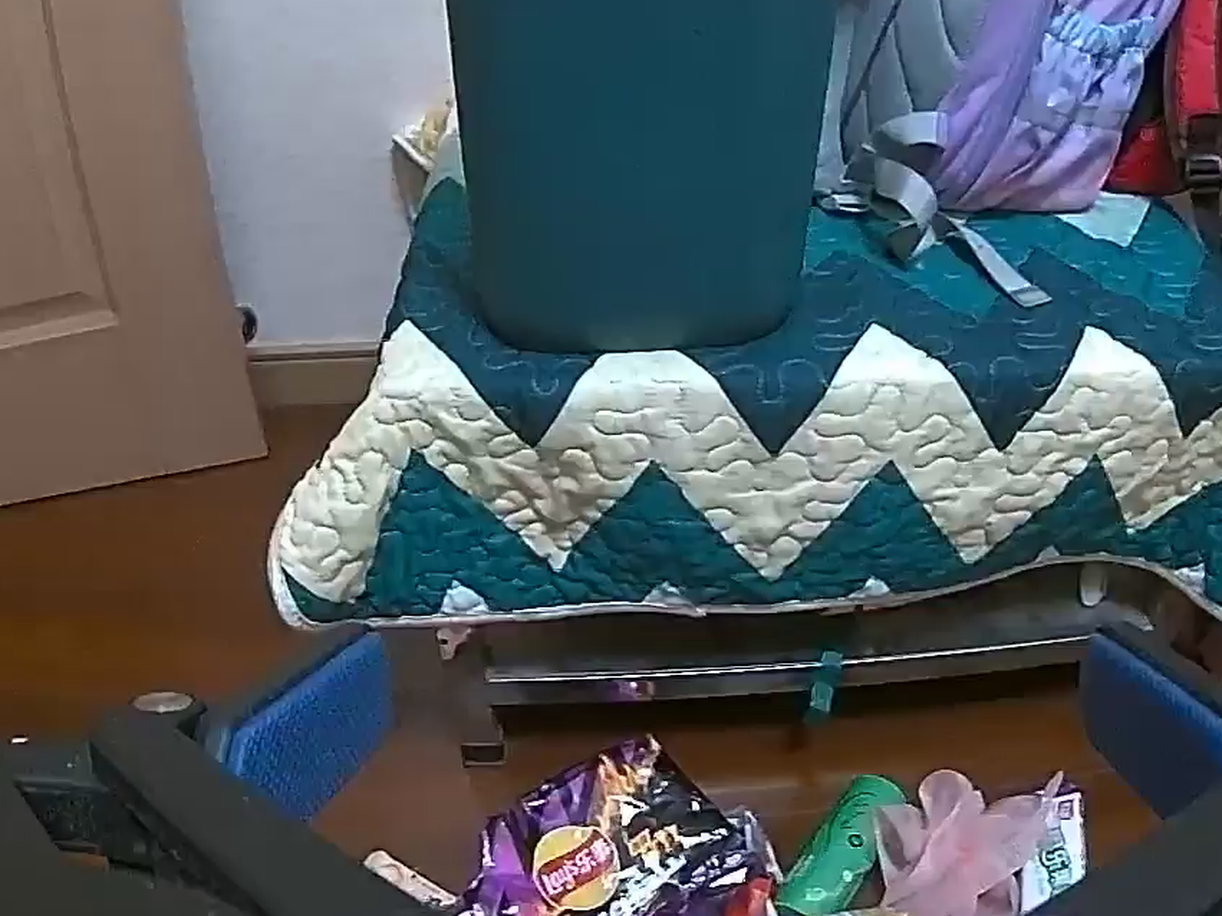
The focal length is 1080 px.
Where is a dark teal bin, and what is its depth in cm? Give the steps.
Location: (638, 73)
Endpoints: (454, 83), (827, 83)
Size in the image = 827 - 454 = 373 px
Actual size ≈ 19.8 cm
Depth = focal length · actual size / size in the image = 1080 · 19.8 / 373 = 57.3 cm
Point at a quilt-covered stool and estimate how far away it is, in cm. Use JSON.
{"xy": [822, 454], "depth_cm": 64.6}
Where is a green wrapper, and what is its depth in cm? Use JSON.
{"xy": [843, 849], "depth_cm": 72.5}
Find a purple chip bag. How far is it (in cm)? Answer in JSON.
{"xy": [606, 856], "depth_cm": 71.2}
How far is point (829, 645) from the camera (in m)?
0.804
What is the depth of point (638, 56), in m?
0.521
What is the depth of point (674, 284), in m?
0.608
